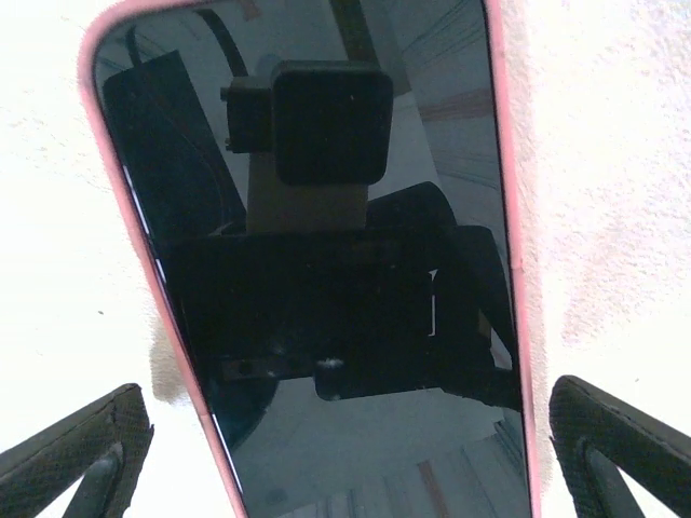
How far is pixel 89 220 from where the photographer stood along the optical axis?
8.9cm

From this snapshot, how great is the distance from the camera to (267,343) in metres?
0.092

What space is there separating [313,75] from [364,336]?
55 mm

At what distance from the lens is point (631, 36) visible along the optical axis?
84mm

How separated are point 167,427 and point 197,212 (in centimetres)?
5.8

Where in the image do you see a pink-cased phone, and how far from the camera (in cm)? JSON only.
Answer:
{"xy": [325, 303], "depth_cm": 9.1}

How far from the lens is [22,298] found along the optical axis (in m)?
0.093

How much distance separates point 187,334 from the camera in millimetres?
91

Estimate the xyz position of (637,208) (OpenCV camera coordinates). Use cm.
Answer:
(6.8, -1.1, 9.5)

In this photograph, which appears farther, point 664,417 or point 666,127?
point 664,417

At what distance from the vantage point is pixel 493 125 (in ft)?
0.283

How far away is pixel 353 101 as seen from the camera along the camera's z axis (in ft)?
0.259

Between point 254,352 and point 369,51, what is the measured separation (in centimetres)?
6.6

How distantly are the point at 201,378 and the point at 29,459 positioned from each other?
0.036 metres

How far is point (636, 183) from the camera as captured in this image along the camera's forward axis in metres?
0.093

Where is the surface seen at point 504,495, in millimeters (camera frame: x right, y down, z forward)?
(44, 65, 113)

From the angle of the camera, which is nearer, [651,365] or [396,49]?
[396,49]
